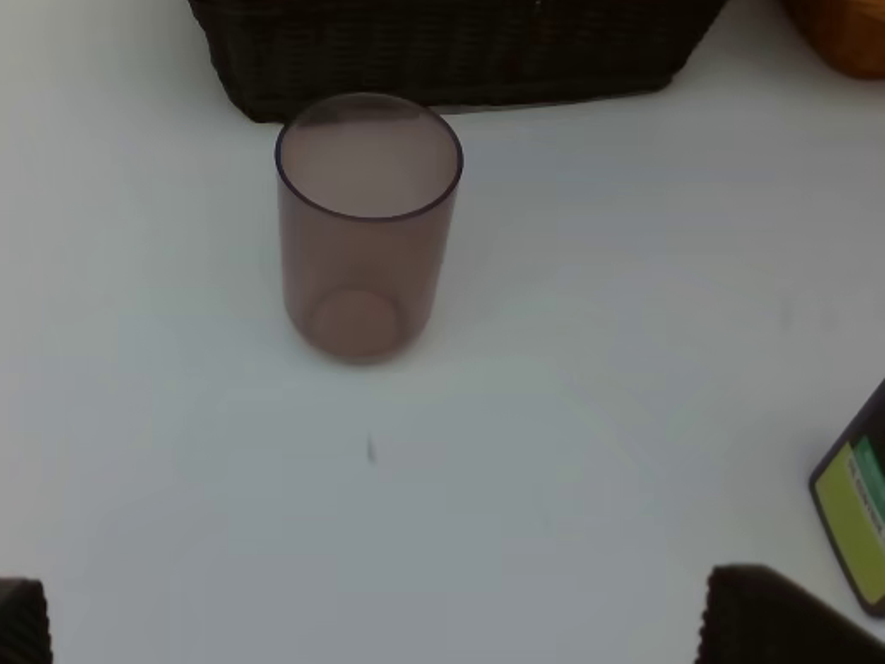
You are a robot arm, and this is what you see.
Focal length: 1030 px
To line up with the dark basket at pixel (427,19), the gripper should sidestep right.
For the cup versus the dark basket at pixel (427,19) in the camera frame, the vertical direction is down.
